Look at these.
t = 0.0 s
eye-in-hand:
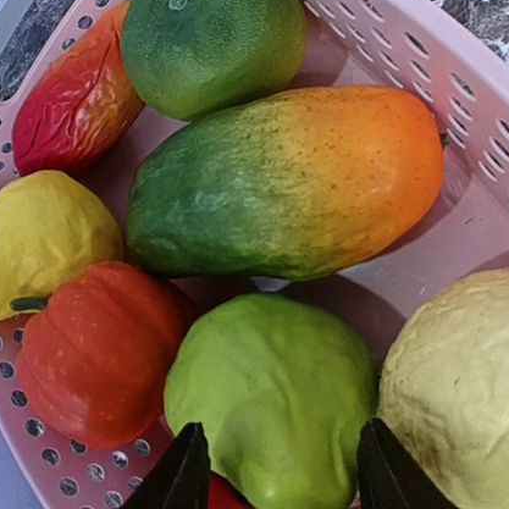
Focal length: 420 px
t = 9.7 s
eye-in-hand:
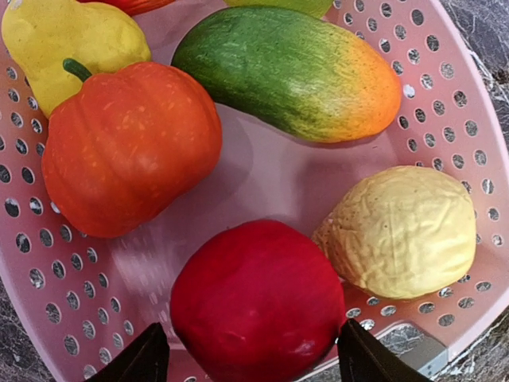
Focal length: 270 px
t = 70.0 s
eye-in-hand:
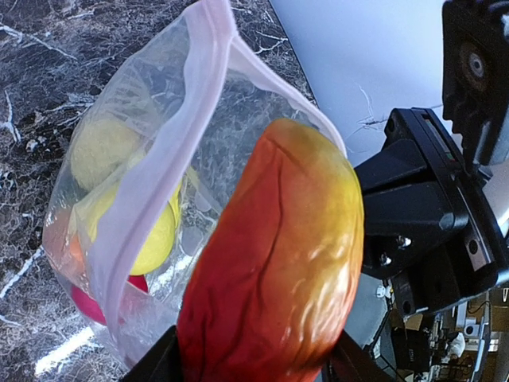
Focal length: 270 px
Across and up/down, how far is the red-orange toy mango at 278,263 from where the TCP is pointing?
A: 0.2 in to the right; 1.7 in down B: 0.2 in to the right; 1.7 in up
B
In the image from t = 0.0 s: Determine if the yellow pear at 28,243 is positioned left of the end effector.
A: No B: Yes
B
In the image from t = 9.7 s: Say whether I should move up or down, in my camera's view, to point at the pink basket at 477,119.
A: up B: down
A
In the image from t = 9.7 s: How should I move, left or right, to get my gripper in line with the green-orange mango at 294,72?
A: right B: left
A
